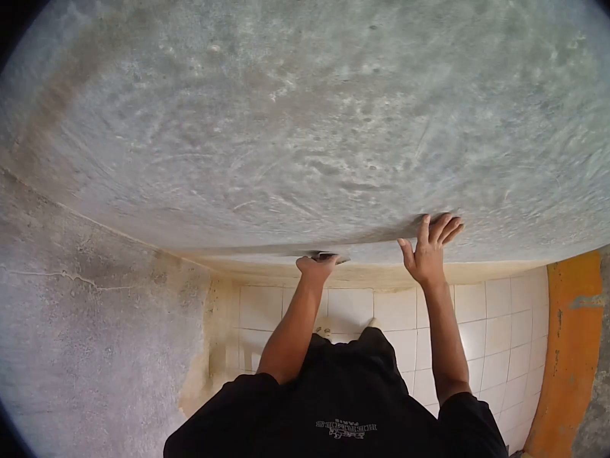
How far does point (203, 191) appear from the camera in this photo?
1.004 feet

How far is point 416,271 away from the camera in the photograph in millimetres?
394

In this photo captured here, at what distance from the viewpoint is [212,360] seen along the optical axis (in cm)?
118.6

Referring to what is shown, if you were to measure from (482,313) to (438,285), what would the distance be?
1537mm

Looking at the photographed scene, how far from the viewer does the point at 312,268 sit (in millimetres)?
550

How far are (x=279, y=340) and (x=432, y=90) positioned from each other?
480mm

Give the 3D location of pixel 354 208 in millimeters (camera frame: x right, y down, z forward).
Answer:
(70, -30, 332)

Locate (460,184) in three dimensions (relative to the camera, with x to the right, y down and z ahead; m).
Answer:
(0.181, -0.054, 0.228)

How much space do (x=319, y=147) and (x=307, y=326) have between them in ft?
1.29

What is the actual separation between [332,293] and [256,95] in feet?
4.82

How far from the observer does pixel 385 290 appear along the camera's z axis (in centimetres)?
149.2

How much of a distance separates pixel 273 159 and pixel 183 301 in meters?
1.04

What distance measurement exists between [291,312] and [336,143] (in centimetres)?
40.3

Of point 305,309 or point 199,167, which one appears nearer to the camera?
point 199,167

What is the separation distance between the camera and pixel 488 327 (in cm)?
126.8

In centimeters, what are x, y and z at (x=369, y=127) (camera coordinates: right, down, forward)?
(5.1, -8.2, 17.3)

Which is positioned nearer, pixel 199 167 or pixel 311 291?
pixel 199 167

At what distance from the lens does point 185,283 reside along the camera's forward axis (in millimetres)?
1012

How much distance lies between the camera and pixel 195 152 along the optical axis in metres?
0.22

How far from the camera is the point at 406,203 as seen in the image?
29.7cm
